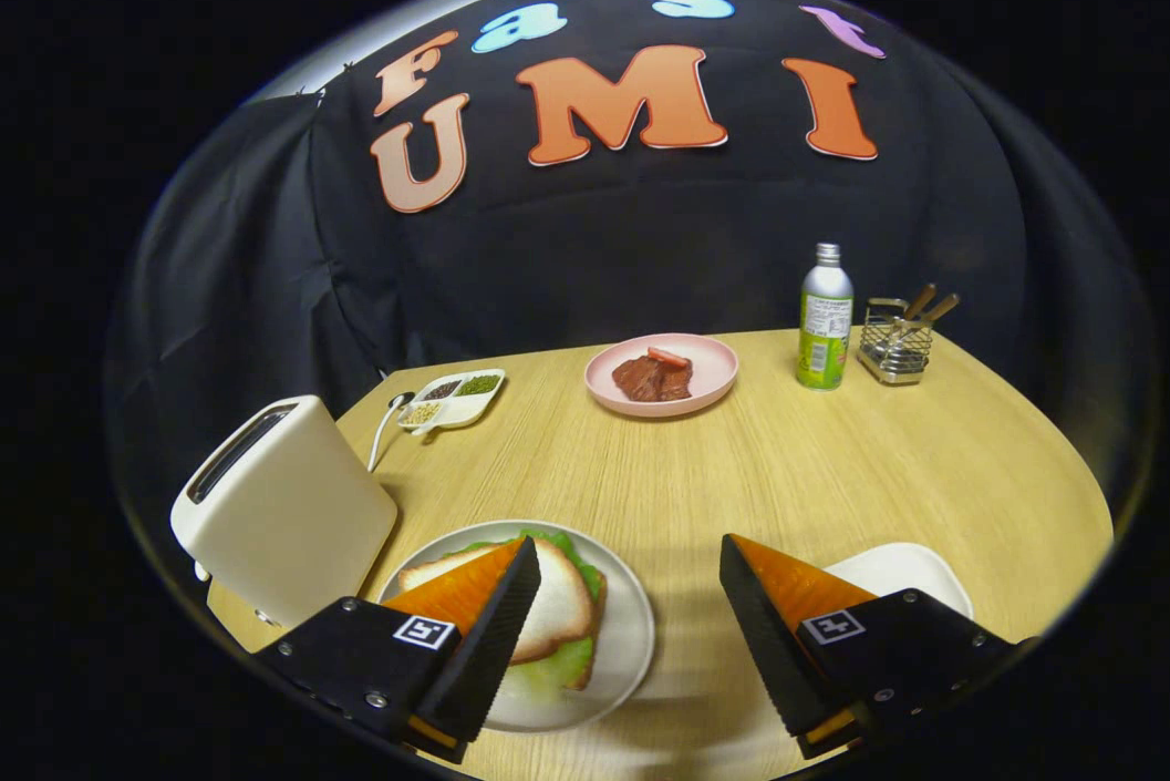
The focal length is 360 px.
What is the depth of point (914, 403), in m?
0.366
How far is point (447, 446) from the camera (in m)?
0.427
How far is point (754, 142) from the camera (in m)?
0.473
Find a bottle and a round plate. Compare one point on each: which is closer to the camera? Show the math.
Bottle: pixel (828, 295), depth ~ 35.4 cm
Round plate: pixel (715, 358), depth ~ 52.9 cm
Depths: 35.4 < 52.9
Closer: bottle
